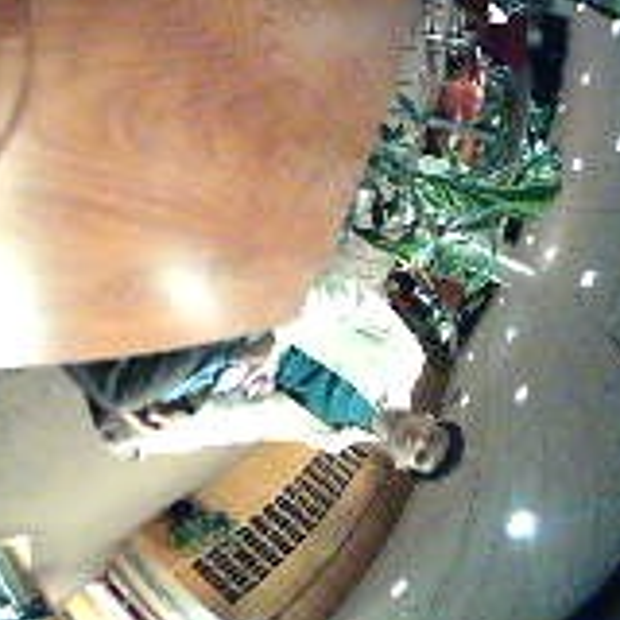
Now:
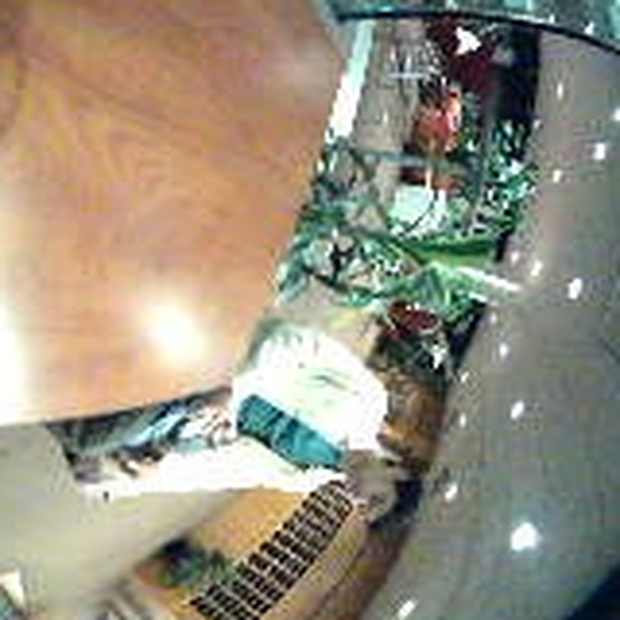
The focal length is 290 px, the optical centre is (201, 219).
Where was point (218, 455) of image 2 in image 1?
[251, 412]
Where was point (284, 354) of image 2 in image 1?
[328, 305]
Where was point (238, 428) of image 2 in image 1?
[274, 382]
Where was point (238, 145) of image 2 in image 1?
[342, 35]
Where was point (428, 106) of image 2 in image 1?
[455, 76]
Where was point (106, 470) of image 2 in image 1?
[136, 427]
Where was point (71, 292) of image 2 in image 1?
[167, 169]
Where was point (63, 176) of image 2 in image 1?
[180, 1]
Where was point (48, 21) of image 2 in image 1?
out of view
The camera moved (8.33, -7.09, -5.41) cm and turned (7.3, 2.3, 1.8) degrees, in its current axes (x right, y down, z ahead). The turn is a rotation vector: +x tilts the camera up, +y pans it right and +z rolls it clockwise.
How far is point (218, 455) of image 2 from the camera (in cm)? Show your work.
Same point in image 1: (251, 412)
Lens distortion: too large to triangulate
Depth by eye ≈ 69.5 cm
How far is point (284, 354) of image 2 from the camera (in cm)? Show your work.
Same point in image 1: (328, 305)
Lens distortion: too large to triangulate
Depth by eye ≈ 78.4 cm
